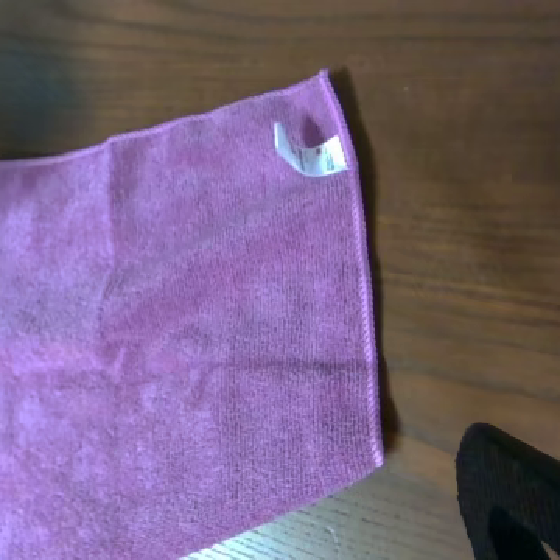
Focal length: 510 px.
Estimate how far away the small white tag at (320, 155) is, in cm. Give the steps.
Actual size ~ 3.5 cm
Edge pixels: (275, 145), (346, 162)
Size in pixels = sqrt((346 - 275)**2 + (162 - 145)**2) = 73 px
Distance = focal length * actual size / size in pixels = 510 * 3.5 / 73 = 24.5 cm
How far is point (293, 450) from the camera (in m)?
0.217
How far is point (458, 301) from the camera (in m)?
0.207
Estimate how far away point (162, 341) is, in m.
0.257
